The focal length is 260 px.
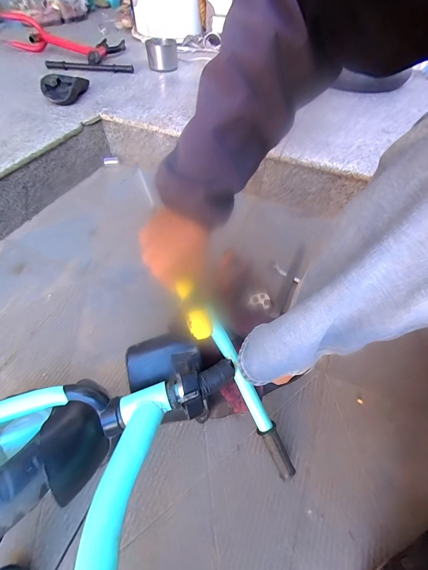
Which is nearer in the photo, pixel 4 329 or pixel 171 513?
pixel 171 513

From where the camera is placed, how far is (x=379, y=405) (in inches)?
18.68

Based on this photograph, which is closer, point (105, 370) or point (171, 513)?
point (171, 513)

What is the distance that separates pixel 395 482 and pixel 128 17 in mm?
2046

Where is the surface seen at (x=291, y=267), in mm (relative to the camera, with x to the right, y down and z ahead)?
(202, -45, 667)

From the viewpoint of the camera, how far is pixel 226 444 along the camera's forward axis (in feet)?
1.450

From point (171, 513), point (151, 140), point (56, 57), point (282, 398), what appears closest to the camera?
point (171, 513)

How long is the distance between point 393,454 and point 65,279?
0.757 metres

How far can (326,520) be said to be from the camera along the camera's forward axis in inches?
15.11

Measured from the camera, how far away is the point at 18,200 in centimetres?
67.5

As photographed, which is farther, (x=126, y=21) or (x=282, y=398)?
(x=126, y=21)

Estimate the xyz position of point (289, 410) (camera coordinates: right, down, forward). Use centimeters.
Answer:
(14.3, 23.6, 48.0)

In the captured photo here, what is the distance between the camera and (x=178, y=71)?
1069 mm

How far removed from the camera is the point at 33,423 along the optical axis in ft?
1.128

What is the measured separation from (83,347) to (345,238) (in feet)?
1.725

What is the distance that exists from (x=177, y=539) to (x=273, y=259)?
0.588 metres

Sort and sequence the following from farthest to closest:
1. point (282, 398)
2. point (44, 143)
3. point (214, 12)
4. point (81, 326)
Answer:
point (214, 12) → point (44, 143) → point (81, 326) → point (282, 398)

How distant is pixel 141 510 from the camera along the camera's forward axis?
382mm

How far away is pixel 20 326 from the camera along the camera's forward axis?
53.7cm

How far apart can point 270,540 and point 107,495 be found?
272 mm

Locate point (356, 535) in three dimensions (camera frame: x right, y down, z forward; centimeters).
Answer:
(20.8, 36.5, 37.3)

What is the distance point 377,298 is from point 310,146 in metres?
0.682

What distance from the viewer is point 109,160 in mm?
910
